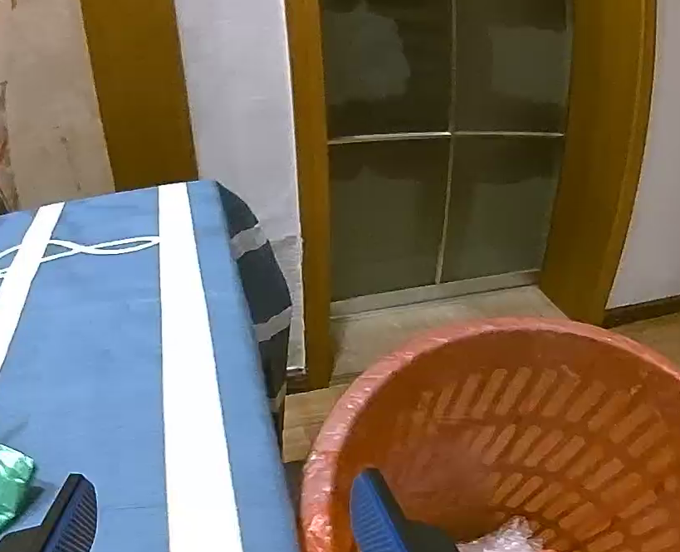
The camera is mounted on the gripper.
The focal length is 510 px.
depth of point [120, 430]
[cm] about 22.3 cm
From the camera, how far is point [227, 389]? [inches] about 9.9 in
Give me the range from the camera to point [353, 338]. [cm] about 153.1 cm
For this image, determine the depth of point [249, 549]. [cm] about 17.4 cm
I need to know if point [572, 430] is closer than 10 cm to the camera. no
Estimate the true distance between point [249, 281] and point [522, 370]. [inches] about 14.0 in
